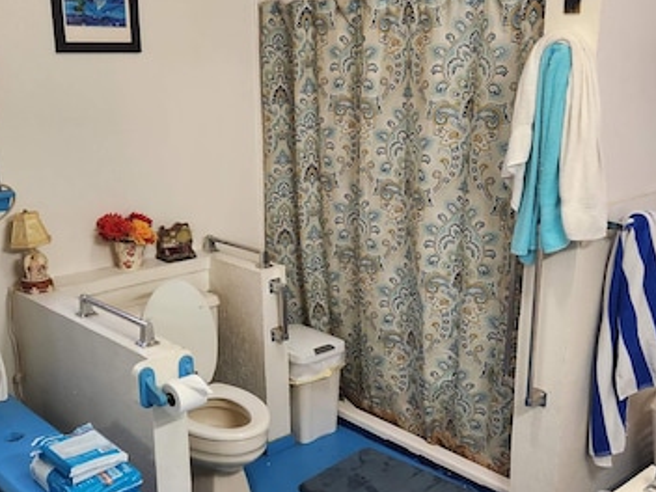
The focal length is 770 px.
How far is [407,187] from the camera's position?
9.38 feet

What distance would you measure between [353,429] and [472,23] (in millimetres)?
1715

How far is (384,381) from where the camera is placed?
3127 mm

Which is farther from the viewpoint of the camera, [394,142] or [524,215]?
[394,142]

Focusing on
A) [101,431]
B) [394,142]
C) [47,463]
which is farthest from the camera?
[394,142]

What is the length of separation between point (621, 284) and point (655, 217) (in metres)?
0.22

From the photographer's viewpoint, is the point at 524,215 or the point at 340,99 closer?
the point at 524,215

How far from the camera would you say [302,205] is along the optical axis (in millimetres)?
3237

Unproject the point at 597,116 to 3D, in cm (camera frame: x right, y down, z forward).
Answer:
(73, -35, 212)

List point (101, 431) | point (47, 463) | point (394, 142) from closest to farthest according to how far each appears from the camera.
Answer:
point (47, 463) < point (101, 431) < point (394, 142)

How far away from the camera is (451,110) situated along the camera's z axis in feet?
8.64

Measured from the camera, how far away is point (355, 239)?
10.2 ft

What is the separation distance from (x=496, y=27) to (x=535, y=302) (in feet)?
2.87

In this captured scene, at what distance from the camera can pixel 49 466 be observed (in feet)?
6.45

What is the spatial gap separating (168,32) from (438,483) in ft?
6.51

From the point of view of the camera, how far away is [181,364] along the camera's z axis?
83.0 inches

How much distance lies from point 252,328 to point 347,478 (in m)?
0.67

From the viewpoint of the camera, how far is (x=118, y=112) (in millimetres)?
2845

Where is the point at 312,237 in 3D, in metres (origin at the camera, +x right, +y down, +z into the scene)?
(-0.07, -0.03, 3.25)

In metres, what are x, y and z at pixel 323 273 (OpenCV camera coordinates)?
(-0.02, 0.12, 3.26)

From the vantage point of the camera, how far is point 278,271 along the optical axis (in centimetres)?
294

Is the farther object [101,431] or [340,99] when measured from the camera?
[340,99]

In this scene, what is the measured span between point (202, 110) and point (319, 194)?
0.58 meters
